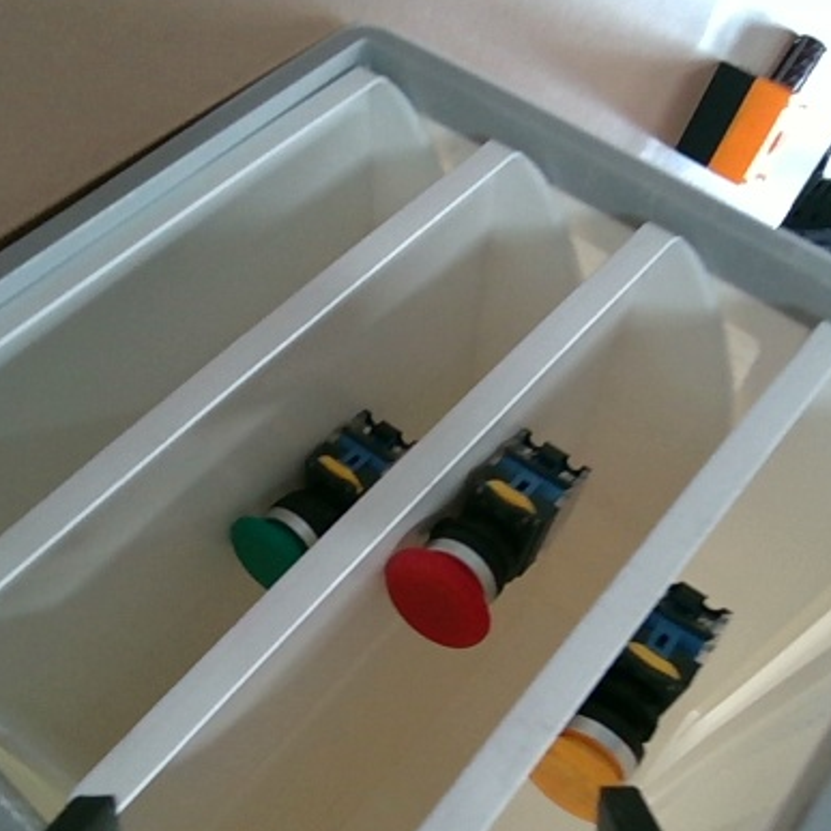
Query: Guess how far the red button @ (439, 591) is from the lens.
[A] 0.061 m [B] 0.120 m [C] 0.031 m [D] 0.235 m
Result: D
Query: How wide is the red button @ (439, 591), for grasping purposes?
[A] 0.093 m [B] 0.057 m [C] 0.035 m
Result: C
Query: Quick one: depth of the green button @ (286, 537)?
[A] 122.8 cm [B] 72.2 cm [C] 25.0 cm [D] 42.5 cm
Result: C
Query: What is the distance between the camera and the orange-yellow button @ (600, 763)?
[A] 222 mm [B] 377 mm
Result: A
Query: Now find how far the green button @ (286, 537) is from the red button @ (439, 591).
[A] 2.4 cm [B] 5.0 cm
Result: B
